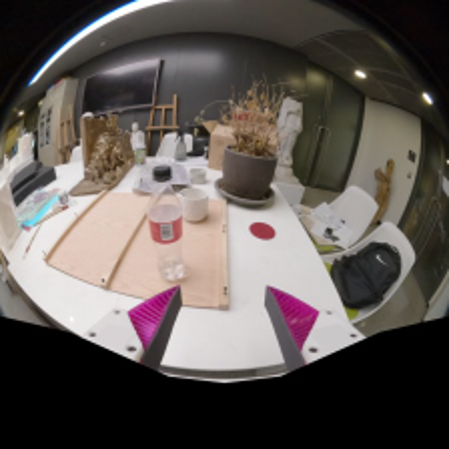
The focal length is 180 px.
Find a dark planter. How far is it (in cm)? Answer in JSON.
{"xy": [243, 175], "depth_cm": 62.6}
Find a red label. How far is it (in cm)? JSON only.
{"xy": [161, 233], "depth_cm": 28.5}
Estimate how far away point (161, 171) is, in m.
0.275
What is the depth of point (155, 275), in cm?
36.5
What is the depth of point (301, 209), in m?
1.325
